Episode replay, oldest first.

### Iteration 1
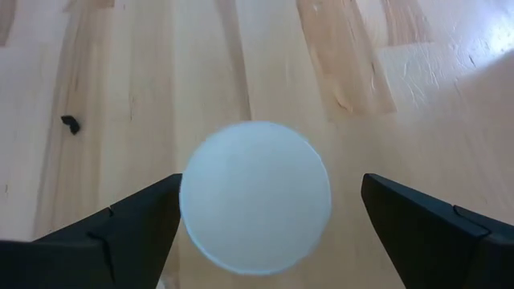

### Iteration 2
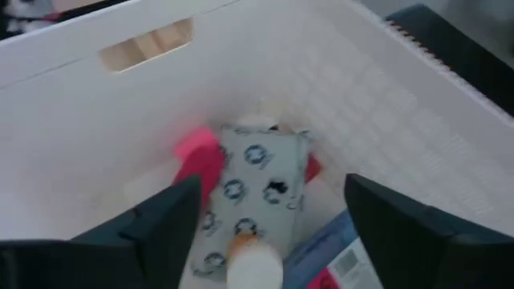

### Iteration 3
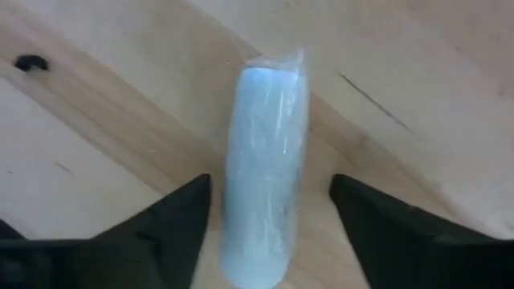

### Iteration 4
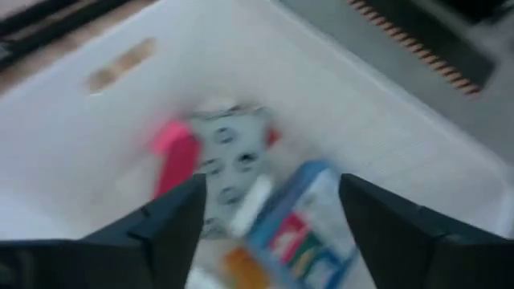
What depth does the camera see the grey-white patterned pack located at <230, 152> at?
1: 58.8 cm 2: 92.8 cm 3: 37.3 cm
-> 3
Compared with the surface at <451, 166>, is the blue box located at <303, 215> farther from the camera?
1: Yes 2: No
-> 1
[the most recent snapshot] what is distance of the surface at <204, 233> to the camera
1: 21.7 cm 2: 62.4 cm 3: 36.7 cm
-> 3
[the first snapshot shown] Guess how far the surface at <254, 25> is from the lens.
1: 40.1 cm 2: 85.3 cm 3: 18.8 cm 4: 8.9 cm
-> 3
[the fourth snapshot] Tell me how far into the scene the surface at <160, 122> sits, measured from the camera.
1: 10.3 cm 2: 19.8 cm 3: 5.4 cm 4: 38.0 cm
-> 4
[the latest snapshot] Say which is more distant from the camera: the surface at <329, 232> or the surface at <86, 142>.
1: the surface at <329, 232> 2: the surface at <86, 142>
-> 1
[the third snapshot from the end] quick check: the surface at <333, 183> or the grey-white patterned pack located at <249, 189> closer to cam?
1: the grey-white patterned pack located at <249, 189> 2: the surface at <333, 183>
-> 1
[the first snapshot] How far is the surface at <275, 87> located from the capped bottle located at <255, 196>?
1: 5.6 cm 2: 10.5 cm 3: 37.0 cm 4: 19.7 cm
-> 2
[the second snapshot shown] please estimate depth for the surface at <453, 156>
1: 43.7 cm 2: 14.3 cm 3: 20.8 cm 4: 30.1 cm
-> 3
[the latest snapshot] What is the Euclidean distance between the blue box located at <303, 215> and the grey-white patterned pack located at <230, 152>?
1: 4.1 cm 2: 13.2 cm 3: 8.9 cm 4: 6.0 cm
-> 2
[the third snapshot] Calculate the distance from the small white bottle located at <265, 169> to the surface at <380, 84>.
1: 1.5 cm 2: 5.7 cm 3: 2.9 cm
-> 2
